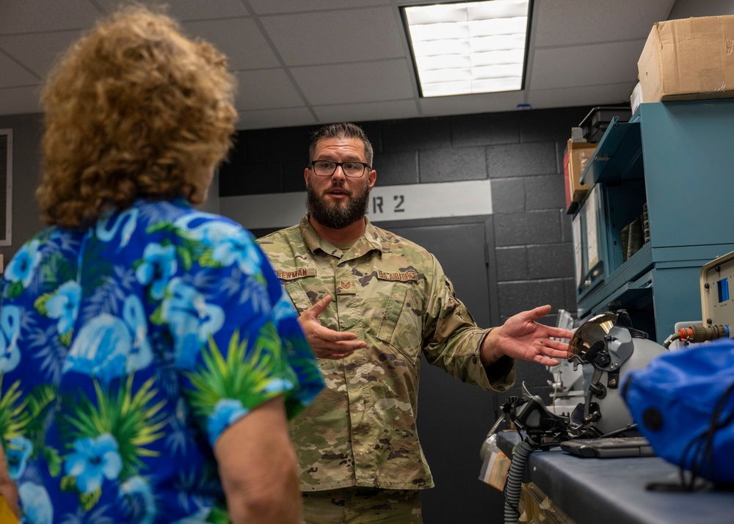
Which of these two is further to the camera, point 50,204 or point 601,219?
point 601,219

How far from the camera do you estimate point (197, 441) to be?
778mm

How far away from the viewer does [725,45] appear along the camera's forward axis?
88.3 inches

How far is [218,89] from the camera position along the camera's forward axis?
2.90 ft

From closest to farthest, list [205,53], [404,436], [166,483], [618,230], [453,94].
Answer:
1. [166,483]
2. [205,53]
3. [404,436]
4. [618,230]
5. [453,94]

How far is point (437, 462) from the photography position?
4.26 meters

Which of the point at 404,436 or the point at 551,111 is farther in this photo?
the point at 551,111

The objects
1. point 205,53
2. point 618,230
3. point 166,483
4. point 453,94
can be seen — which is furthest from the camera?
point 453,94

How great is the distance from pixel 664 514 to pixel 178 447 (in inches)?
19.9

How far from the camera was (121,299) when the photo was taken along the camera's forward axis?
2.56ft

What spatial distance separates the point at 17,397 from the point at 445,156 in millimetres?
4022

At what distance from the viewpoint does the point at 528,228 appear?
4.55m

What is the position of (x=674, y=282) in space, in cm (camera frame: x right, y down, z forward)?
(90, 6, 215)

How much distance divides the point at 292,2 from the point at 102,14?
872mm

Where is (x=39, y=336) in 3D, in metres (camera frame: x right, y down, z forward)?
(-0.37, 0.08, 0.82)

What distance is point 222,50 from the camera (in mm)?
3711

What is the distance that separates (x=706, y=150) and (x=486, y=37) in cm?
173

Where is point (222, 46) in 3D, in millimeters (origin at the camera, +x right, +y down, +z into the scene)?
(-725, -1082, 3674)

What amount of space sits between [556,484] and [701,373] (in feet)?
1.54

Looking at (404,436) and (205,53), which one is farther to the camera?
(404,436)

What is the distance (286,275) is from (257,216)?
2737 millimetres

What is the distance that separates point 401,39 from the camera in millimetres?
3643

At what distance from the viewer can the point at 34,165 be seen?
4273mm
